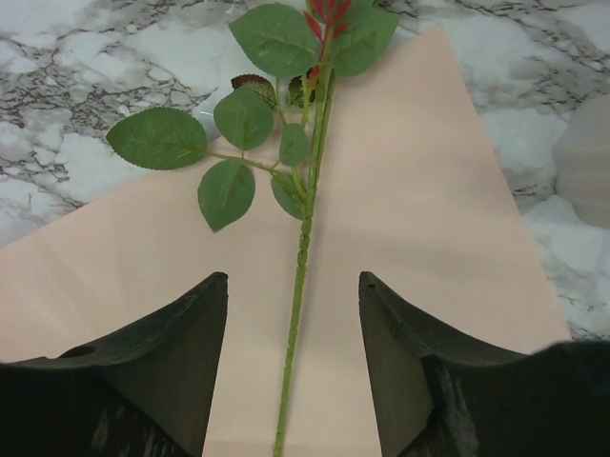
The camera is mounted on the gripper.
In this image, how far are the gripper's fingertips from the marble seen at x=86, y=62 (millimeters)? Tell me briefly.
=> 188 millimeters, roughly.
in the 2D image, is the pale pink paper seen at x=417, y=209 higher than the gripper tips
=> Yes.
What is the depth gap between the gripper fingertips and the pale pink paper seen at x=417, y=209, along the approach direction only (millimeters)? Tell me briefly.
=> 69 millimeters ahead.
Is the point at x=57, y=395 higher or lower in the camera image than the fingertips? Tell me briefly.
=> In the camera image, the point at x=57, y=395 appears lower than the fingertips.
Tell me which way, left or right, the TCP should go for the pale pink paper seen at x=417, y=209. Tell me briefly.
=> right
